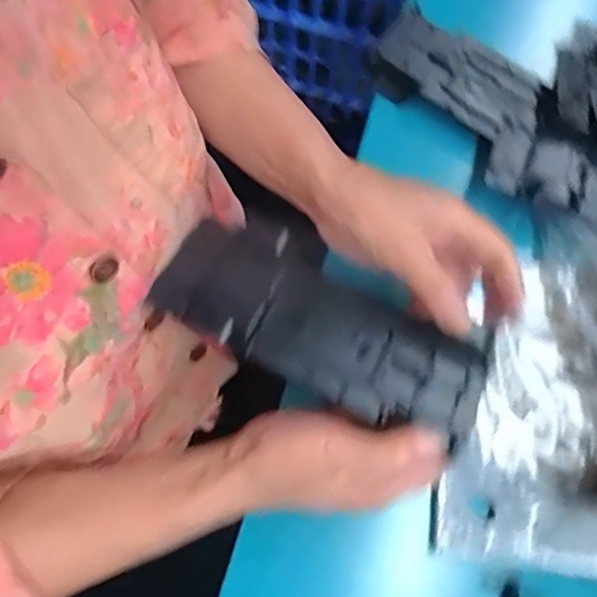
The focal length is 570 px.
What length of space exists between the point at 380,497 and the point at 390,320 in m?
0.107

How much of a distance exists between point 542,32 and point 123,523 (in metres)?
0.714

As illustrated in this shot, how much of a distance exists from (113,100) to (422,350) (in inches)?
8.33

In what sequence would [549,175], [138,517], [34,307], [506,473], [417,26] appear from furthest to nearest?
[417,26], [549,175], [506,473], [138,517], [34,307]

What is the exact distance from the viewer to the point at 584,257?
37.5 cm

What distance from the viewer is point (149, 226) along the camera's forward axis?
12.11 inches

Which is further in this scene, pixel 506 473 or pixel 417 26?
pixel 417 26

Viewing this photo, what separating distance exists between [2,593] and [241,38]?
0.343m

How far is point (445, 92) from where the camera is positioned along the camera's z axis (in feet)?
1.386

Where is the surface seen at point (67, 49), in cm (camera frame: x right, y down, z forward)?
(-9.9, -10.7, 24.4)

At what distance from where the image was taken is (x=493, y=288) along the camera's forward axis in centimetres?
32.4

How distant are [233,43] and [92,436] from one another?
25.4 cm

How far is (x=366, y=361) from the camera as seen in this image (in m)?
0.321

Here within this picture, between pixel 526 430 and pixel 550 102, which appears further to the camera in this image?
pixel 550 102

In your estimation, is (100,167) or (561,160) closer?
(100,167)

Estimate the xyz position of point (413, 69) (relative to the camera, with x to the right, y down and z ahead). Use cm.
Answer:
(8.7, -17.3, 42.6)

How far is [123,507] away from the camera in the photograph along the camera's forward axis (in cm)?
30.3

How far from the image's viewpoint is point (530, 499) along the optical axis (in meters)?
0.352

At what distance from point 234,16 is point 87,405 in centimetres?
25.5

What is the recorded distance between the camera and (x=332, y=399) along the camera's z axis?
315 millimetres

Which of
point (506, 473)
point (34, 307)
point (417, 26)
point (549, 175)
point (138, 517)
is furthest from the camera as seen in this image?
point (417, 26)

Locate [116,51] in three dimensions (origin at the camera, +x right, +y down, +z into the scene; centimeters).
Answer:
(-8.4, -11.4, 26.1)

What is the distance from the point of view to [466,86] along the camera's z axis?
424mm
